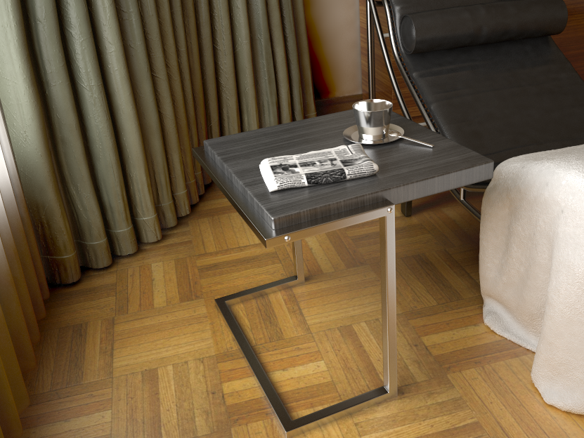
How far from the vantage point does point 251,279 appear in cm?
195

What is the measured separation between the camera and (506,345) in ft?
5.23

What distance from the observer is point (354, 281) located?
189 centimetres

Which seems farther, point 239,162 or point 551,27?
point 551,27

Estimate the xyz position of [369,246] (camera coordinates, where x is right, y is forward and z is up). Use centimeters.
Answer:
(25, 207, -9)

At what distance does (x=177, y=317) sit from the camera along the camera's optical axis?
180 centimetres

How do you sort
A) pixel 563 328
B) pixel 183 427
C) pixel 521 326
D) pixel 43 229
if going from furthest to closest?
pixel 43 229
pixel 521 326
pixel 183 427
pixel 563 328

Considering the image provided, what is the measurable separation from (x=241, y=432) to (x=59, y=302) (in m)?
0.81

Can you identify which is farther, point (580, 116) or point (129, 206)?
point (129, 206)

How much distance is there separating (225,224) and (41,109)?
2.59ft

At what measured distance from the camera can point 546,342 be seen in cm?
140

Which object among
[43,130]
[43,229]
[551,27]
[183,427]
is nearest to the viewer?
[183,427]

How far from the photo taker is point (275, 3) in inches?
102

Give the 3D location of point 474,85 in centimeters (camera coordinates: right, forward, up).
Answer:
(59, 198, 43)

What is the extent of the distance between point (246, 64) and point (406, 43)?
31.7 inches

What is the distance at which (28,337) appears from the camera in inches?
61.5

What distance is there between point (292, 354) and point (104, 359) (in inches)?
19.4

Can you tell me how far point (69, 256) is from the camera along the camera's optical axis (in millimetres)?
1934

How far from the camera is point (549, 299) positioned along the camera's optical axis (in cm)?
137

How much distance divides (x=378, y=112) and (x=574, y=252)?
515 mm

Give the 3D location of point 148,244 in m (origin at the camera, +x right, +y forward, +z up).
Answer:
(-0.50, 2.19, -0.09)

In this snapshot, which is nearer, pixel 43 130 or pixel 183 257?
pixel 43 130

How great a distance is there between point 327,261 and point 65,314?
0.81 m
